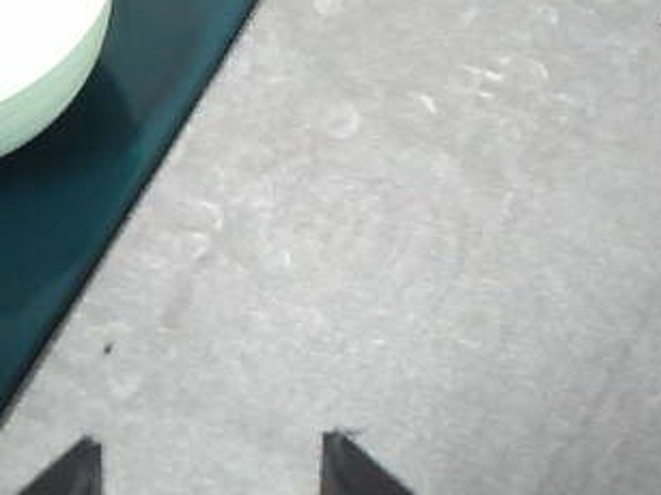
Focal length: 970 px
Please tell me the depth of the spot at pixel 22,140 as seen from the camera. Answer in centimeters.
Answer:
Looks like 29.1 cm.
What distance is the spot at pixel 227,76 from the camera at in centimeters?
Answer:
35.3 cm from the camera.
How far is the spot at pixel 504,190 from me, looking through this camera in centimeters?
Answer:
About 33.6 cm.
Calculate the distance from the spot at pixel 141,181 to the spot at pixel 326,293. Answer in centimeters.
Answer:
About 7.3 cm apart.
What is the depth value of the spot at pixel 141,181 in centimeters?
Answer:
The depth is 32.1 cm.
